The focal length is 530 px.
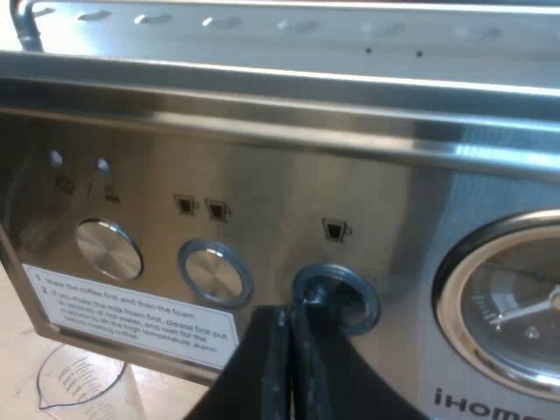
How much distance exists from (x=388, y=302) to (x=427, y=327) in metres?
0.011

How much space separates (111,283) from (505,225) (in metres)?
0.104

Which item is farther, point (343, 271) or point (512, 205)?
point (343, 271)

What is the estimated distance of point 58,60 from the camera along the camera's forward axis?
0.114 m

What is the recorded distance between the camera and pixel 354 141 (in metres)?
0.099

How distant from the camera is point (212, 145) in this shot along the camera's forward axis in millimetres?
110

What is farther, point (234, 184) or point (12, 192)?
point (12, 192)

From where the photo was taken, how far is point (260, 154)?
107mm

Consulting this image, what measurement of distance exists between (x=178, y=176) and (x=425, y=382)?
7.6 cm

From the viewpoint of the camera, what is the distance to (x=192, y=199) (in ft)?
0.394

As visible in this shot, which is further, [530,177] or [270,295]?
[270,295]

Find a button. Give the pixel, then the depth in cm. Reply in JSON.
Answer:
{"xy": [338, 293], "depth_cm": 12.2}

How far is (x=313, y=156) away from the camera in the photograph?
104 mm

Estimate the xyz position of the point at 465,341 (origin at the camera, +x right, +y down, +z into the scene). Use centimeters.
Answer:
(3.8, 2.6, 11.6)

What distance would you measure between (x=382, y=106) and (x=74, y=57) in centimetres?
6.5

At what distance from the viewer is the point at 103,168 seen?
124mm

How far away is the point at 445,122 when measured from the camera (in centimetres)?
9.2

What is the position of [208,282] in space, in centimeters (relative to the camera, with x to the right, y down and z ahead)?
(-2.0, 1.6, 13.5)
